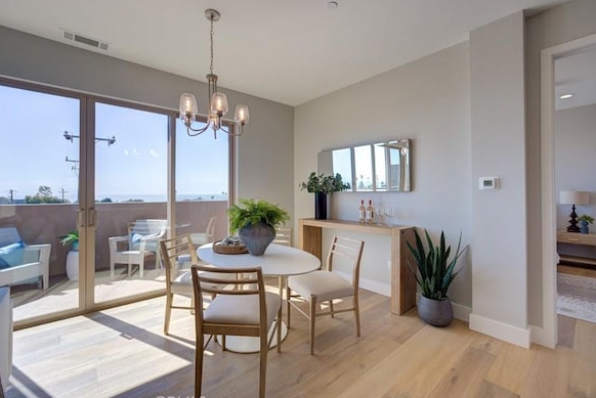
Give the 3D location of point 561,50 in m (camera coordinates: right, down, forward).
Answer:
(2.08, -1.17, 2.05)

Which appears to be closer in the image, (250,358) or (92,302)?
(250,358)

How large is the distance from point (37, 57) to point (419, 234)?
4162 millimetres

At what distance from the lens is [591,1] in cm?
192

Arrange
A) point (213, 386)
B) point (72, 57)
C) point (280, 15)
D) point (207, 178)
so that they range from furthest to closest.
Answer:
1. point (207, 178)
2. point (72, 57)
3. point (280, 15)
4. point (213, 386)

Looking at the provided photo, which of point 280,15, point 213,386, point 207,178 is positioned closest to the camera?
point 213,386

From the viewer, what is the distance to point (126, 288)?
3109mm

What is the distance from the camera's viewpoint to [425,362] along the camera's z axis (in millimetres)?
1976

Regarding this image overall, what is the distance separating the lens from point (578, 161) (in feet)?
14.8

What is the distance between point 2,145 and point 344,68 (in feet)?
11.3

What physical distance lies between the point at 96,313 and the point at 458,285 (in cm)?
370

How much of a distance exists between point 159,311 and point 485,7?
161 inches

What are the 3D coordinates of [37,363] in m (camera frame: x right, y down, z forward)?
(-1.91, 1.20, 2.00)

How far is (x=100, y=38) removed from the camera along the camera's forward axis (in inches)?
98.4

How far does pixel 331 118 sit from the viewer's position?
12.8ft

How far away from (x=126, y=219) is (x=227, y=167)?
142cm

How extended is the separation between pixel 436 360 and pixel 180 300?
105 inches

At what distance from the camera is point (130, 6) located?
2070 millimetres

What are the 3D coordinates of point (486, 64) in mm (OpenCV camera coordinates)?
(1664, -1183, 2302)

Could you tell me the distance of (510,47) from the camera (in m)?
2.17

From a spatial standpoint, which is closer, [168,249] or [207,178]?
[168,249]

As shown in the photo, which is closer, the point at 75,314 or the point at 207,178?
the point at 75,314

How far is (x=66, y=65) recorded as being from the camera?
8.57ft
